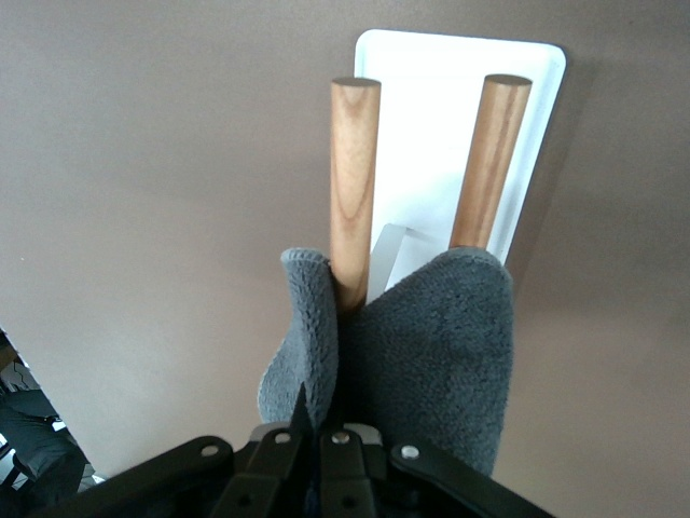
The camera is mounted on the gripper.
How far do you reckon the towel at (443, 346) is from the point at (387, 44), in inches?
roughly 6.5in
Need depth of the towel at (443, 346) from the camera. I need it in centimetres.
roughly 14.4cm
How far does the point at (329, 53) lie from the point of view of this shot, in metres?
roughly 0.237m
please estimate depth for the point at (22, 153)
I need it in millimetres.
roughly 364mm
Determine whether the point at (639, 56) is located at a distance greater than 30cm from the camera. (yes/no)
no
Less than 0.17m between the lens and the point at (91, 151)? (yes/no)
no
